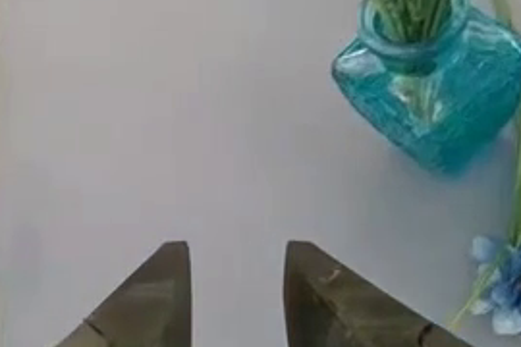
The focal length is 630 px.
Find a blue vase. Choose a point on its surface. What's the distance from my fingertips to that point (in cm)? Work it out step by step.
Where the fingertips would meet: at (239, 273), depth ≈ 10.9 cm
Blue vase: at (435, 91), depth ≈ 28.3 cm
Forward = object depth - fingertip depth = 28.3 - 10.9 = 17.4 cm
Right of the fingertips ≈ 10.6 cm
Down from the fingertips ≈ -5.3 cm
Distance = √(forward² + right² + down²) = √(17.4² + 10.6² + (-5.3)²) = 21.1 cm
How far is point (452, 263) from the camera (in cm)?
33.7
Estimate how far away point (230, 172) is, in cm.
42.5
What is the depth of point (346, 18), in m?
0.43
